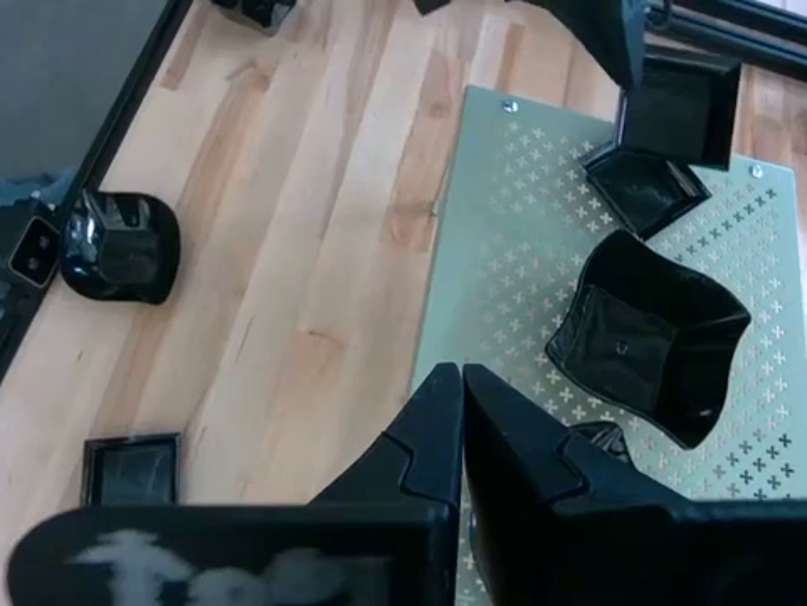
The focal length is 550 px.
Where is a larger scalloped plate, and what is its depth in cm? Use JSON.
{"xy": [644, 357], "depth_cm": 30.0}
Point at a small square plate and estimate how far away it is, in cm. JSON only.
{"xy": [676, 103], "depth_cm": 29.3}
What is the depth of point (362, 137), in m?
0.50
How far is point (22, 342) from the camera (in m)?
0.40
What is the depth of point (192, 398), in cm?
40.2
